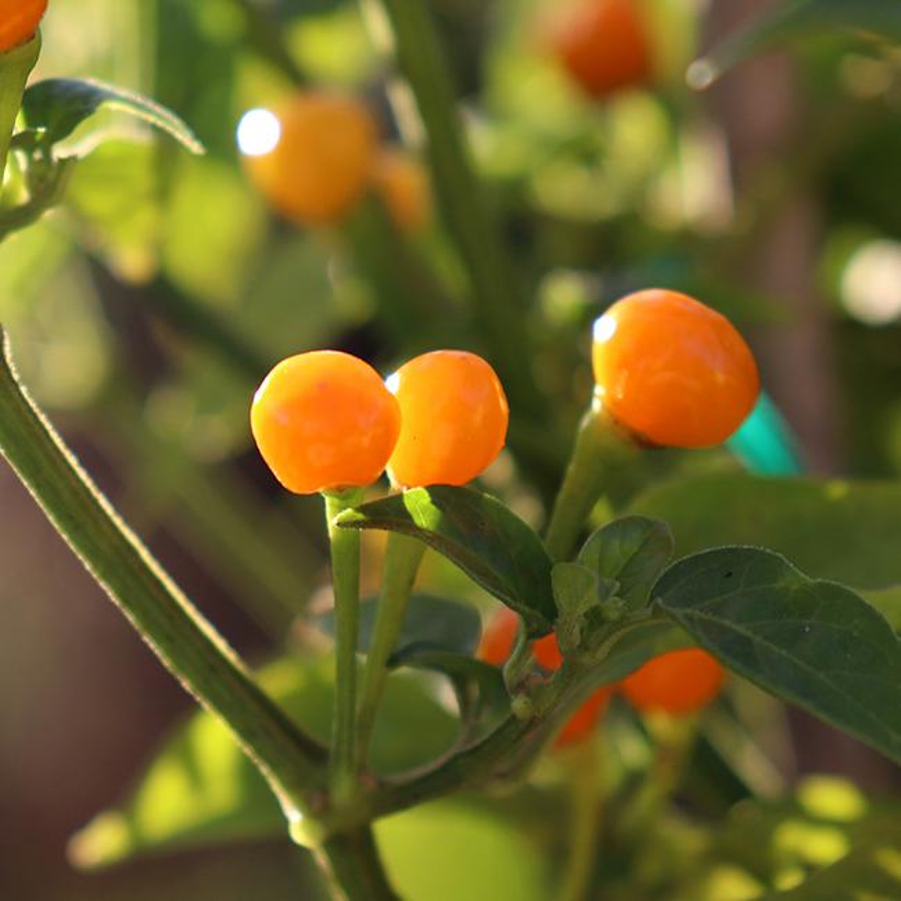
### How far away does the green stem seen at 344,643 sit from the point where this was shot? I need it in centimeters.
14.4 cm

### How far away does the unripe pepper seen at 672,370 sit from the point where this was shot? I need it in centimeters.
14.4 cm

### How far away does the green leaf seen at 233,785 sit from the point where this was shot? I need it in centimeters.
19.1 cm

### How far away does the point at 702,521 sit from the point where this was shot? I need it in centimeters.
16.4 cm

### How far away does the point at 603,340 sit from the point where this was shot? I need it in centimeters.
14.7 cm

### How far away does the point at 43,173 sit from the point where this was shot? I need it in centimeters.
15.0 cm

